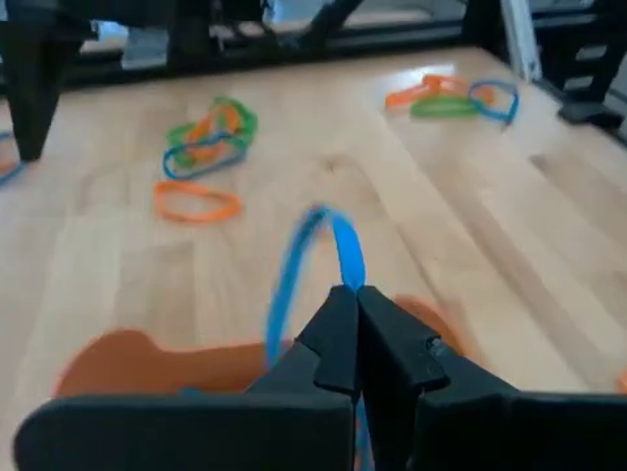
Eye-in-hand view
So how far away from us is the surface at (588, 373) in this picture?
A: 2168 mm B: 1002 mm C: 463 mm D: 214 mm
D

Give the depth of the surface at (115, 187) relative to the camera.
A: 232 mm B: 342 mm C: 158 mm
B

Okay, the surface at (447, 356) versus the surface at (199, 386): which one's closer to the camera?
A: the surface at (199, 386) B: the surface at (447, 356)
B

Camera-to-surface at (545, 308) range?
A: 49 mm B: 143 mm C: 245 mm D: 83 mm
C

Is it more than 140 mm from the camera to the surface at (410, 288)?
A: Yes B: No
A

So how far away from us is the surface at (75, 264) in this picture?
A: 280 mm B: 397 mm
A

